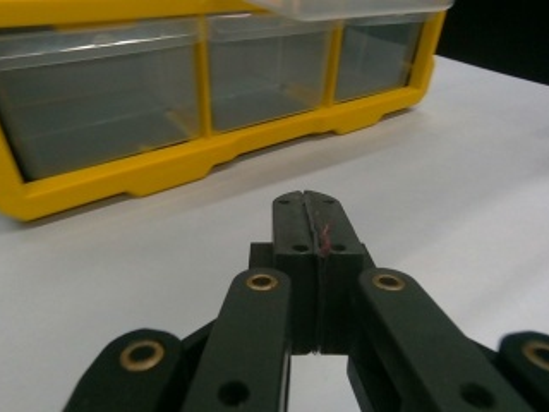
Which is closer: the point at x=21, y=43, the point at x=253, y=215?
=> The point at x=21, y=43.
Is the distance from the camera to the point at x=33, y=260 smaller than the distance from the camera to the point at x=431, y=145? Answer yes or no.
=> Yes.
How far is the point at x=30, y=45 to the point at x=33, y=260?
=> 11.1 cm.
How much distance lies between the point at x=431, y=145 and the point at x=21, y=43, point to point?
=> 31.5 cm.
